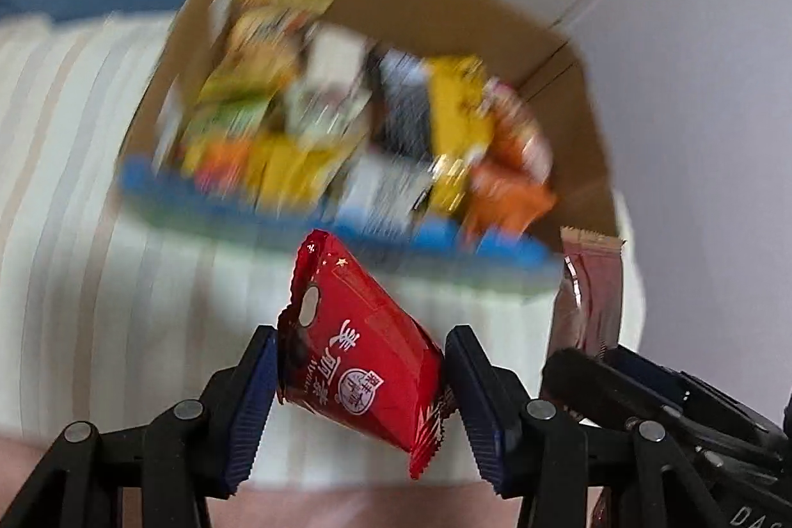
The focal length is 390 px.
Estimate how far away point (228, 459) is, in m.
0.067
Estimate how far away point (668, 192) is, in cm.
129.7
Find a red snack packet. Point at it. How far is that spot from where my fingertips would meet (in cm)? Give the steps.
Where the fingertips would meet: at (360, 341), depth ≈ 13.1 cm
Red snack packet: at (357, 360), depth ≈ 10.9 cm
Forward = object depth − fingertip depth = 10.9 − 13.1 = -2.2 cm
Right of the fingertips ≈ -0.1 cm
Down from the fingertips ≈ 0.0 cm
Distance = √(forward² + right² + down²) = √((-2.2)² + (-0.1)² + 0.0²) = 2.2 cm
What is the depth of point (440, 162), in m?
0.304
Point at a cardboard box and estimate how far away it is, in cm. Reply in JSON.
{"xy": [396, 2], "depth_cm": 31.2}
